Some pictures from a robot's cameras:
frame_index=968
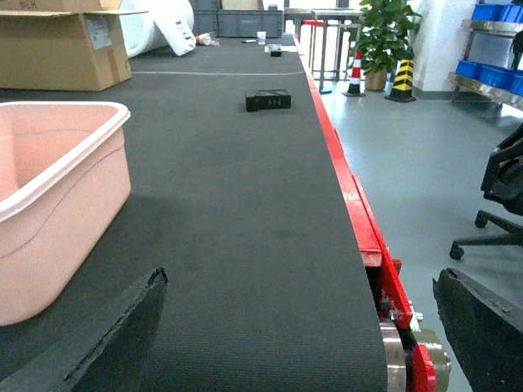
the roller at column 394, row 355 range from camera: 33 cm
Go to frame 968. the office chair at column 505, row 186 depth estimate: 138 cm
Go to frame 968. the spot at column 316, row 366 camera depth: 31 cm
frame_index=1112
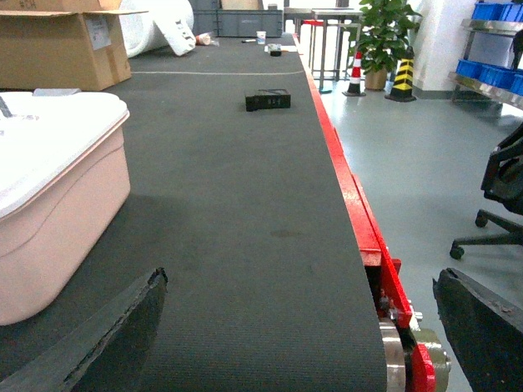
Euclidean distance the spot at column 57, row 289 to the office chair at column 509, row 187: 161 cm
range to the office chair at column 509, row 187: 135 cm
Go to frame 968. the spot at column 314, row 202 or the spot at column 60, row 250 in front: the spot at column 60, row 250
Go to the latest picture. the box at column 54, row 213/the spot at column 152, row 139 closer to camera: the box at column 54, row 213
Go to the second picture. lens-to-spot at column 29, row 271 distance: 31 cm
